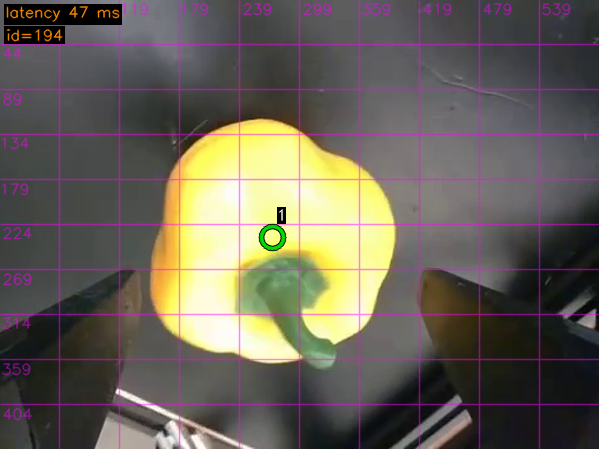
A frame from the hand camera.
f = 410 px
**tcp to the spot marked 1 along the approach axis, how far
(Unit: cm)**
0.5 cm

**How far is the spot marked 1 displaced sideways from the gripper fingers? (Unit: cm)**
0.5 cm to the left

